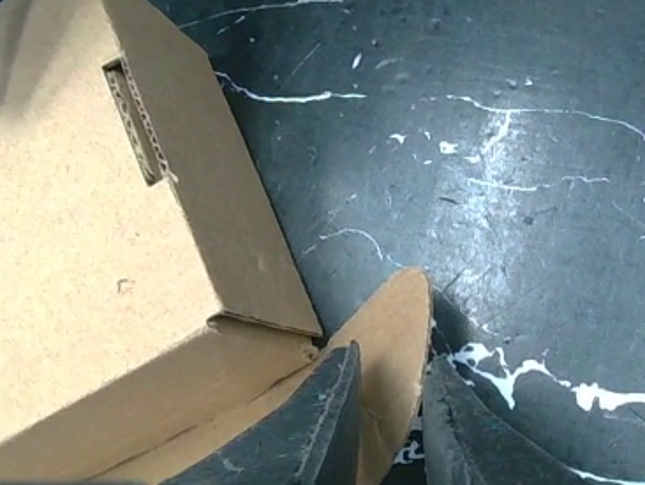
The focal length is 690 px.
### Give me the depth of pixel 577,274. [inches] Format: JSON
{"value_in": 6.1}

### How much further from the camera does pixel 422,127 appear to be than pixel 36,226? [inches] Format: JSON
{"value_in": 1.2}

### How far is pixel 644,304 located from pixel 122,425? [inches] Format: JSON
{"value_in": 4.7}

### Estimate how far from the lens pixel 644,304 is. [inches] Format: JSON
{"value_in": 5.9}

### which is nearer, pixel 527,32 or pixel 460,424
Format: JSON
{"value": "pixel 460,424"}

### From this vantage point, how far off is pixel 122,425? [inches] Format: JSON
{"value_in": 6.0}

